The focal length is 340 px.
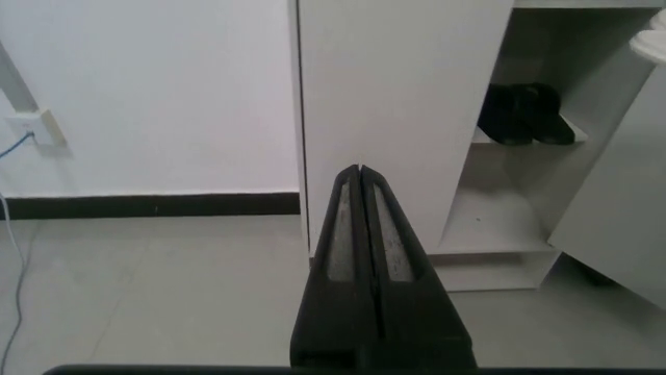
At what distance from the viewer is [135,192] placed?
891mm

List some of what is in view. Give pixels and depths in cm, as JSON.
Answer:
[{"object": "black slippers", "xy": [526, 113], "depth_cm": 63.3}]

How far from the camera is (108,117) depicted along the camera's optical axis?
76.1 centimetres

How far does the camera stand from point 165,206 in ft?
2.989

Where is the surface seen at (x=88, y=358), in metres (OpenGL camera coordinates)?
(-0.466, -0.320, -0.650)

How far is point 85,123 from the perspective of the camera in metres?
0.767

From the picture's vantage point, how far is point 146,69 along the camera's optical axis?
70.0 cm

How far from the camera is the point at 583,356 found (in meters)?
0.692

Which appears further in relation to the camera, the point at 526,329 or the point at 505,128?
the point at 526,329

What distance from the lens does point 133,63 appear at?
2.269 ft

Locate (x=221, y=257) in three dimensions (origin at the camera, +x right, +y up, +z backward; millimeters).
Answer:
(-273, -163, -846)

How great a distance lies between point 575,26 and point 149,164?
960 mm

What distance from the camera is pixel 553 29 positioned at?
68.1 cm

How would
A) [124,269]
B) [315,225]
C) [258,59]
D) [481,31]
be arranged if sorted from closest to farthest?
1. [481,31]
2. [315,225]
3. [258,59]
4. [124,269]

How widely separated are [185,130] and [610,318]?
3.432 feet

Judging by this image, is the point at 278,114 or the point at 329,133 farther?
the point at 278,114

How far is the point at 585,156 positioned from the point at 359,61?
469 millimetres

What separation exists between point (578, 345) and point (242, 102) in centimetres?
88.2
